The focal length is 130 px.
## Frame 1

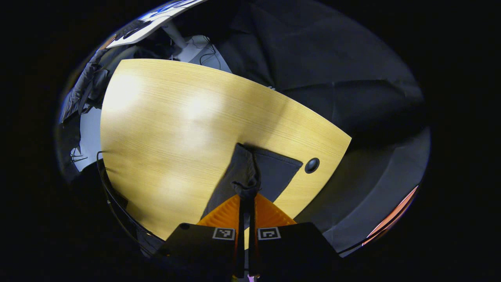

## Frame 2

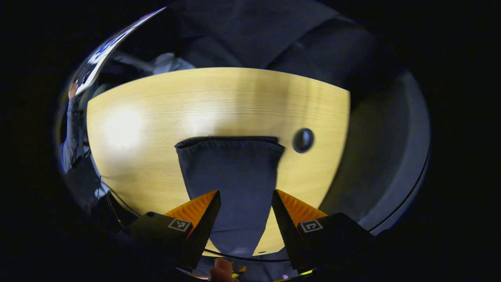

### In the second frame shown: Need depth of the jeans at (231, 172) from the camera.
224 mm

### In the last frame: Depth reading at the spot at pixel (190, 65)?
713 mm

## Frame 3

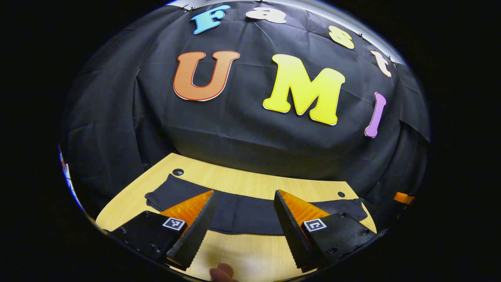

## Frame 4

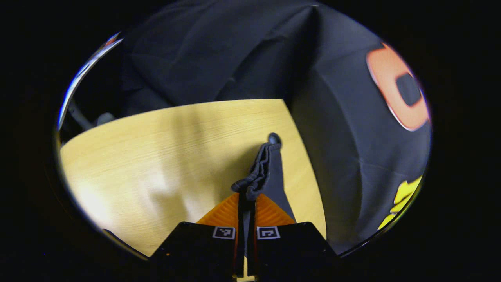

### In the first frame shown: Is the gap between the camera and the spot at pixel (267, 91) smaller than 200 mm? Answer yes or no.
No

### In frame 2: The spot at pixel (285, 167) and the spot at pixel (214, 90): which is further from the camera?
The spot at pixel (285, 167)

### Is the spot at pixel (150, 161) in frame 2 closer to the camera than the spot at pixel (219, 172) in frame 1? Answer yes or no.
Yes

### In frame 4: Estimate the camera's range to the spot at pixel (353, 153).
264 mm

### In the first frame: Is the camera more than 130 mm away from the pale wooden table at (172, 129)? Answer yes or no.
Yes

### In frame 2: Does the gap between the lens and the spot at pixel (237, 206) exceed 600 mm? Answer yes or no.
No

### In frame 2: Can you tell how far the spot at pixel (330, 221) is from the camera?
61 mm

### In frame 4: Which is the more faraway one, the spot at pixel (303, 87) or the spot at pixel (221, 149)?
The spot at pixel (303, 87)

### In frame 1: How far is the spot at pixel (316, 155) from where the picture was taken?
317 mm

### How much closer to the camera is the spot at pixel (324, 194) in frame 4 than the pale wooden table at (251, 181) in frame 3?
168 mm

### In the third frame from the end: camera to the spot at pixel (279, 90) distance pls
201 mm

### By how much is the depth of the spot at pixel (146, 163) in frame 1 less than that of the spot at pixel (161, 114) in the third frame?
257 mm

